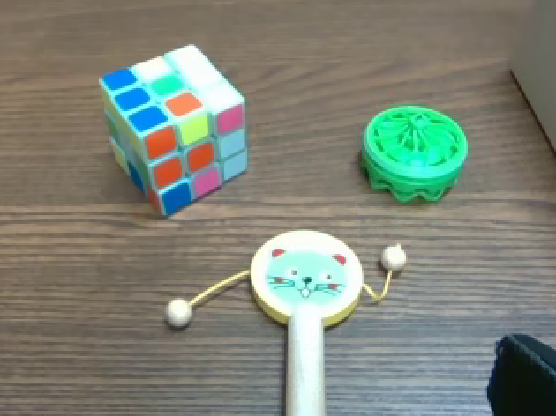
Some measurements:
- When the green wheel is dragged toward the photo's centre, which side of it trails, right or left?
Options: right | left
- right
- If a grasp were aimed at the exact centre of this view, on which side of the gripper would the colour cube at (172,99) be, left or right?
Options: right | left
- left
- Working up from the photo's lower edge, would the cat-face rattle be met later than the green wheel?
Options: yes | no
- no
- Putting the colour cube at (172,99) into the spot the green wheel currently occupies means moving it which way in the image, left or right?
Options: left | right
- right
